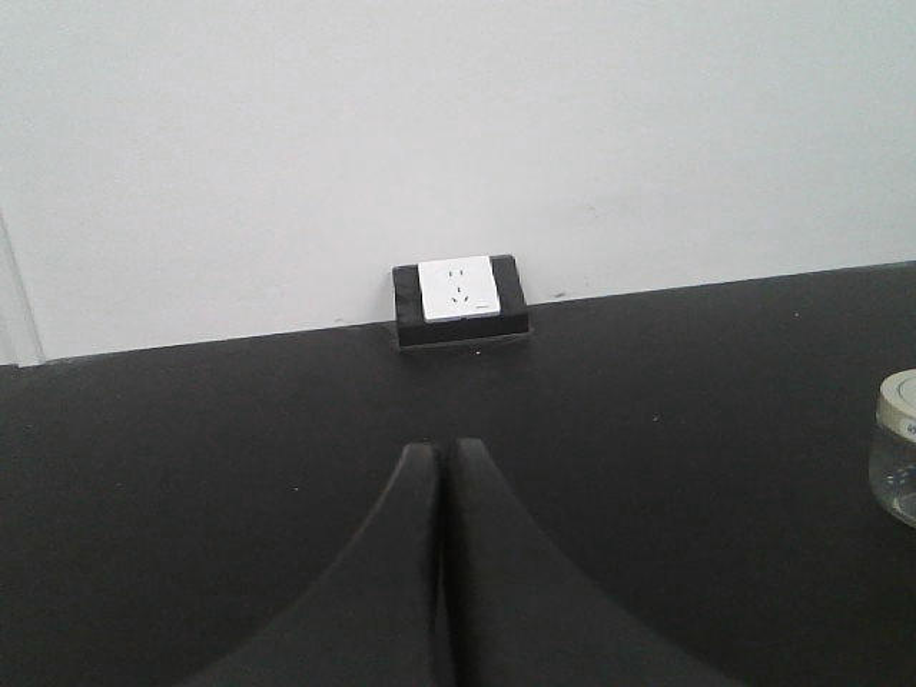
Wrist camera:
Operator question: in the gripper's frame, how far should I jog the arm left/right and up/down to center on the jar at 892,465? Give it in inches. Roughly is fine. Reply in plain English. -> The sideways and vertical offset from the gripper's axis to the jar at 892,465 is 11 inches to the right and 7 inches down.
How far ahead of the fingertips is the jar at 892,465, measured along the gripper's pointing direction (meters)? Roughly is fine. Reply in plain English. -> Only counting the approach direction, the jar at 892,465 is forward of the fingertip plane by 0.25 meters.
